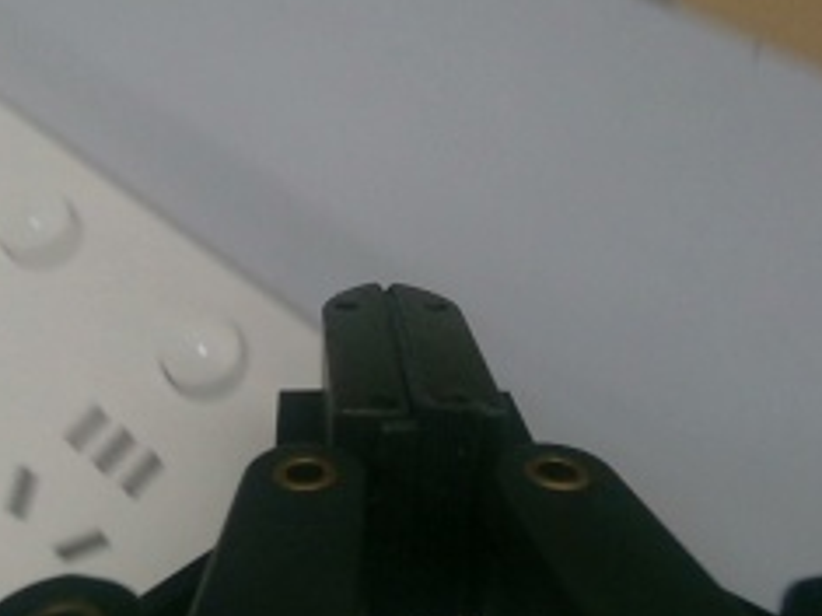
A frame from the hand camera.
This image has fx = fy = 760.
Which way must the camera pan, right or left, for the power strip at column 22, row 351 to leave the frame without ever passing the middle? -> Right.
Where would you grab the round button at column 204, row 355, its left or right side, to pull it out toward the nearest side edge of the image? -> Left.
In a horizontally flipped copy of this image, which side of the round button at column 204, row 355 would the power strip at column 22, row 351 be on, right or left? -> Right.
